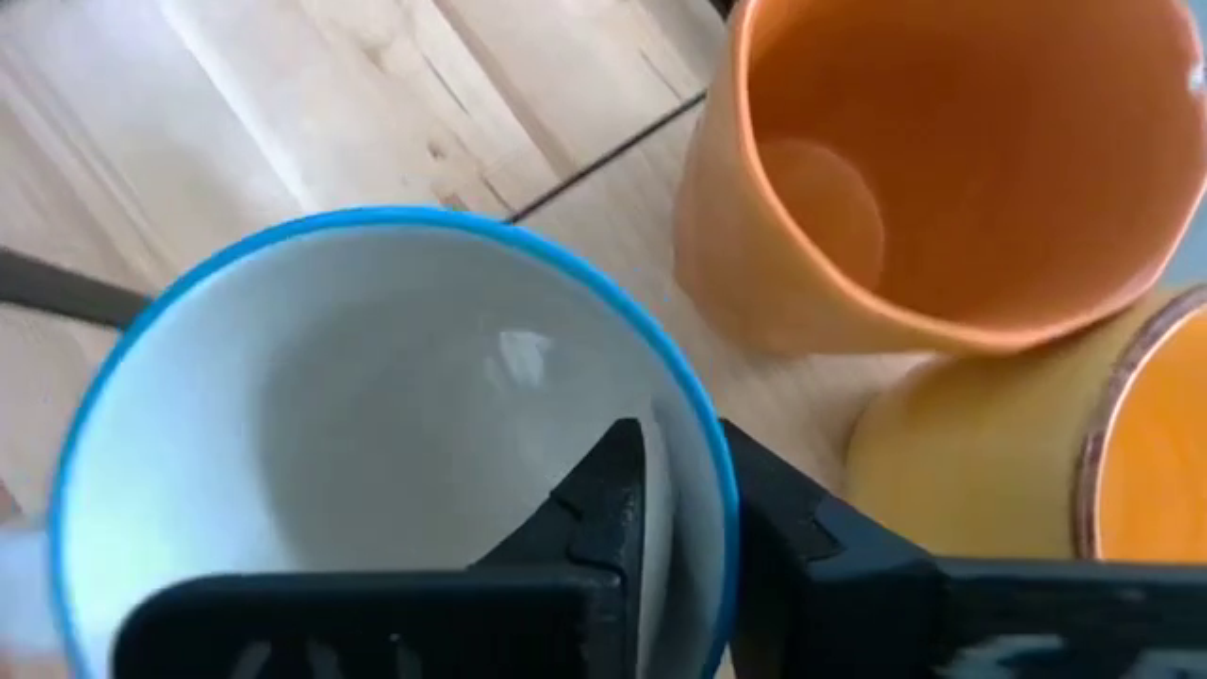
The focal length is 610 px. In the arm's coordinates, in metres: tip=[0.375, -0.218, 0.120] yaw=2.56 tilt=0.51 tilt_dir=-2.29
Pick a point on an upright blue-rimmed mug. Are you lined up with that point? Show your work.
Upright blue-rimmed mug: at (378, 434)
Spot straight below the gripper: (617, 437)
Offset right in the picture ≈ -0.053 m
Offset up in the picture ≈ 0.002 m
Picture right, in the arm's axes = (cos(yaw), sin(yaw)) = (cos(2.56), sin(2.56)) = (-0.836, 0.549)
Picture up, in the arm's axes = (-sin(yaw), cos(yaw)) = (-0.549, -0.836)
Move = offset right × picture right + offset up × picture up = -0.053 × (-0.836, 0.549) + 0.002 × (-0.549, -0.836) = (0.043, -0.031) m
Target = tip + move = (0.375, -0.218) + (0.043, -0.031) = (0.418, -0.249) m
Length of the move = √(0.043² + (-0.031)²) = 0.053 m
Lined up (within 0.02 m)? 0.053 ≥ 0.02, so no
